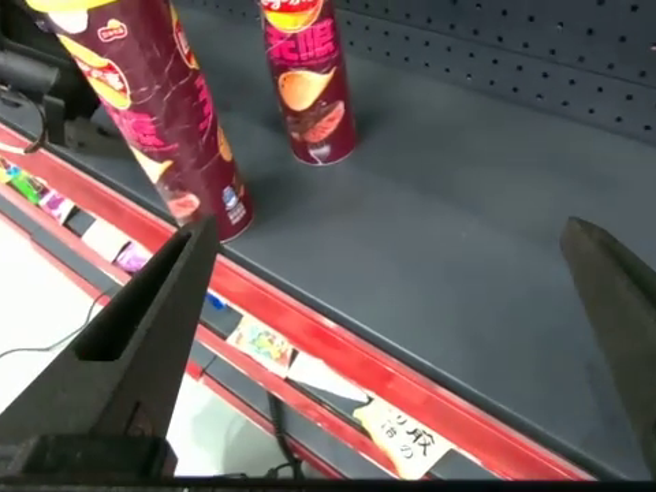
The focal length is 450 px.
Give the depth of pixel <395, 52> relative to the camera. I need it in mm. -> 485 mm
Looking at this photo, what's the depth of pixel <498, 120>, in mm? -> 426 mm
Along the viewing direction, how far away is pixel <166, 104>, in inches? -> 10.5 in
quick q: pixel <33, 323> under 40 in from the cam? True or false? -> false
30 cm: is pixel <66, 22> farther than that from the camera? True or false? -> false
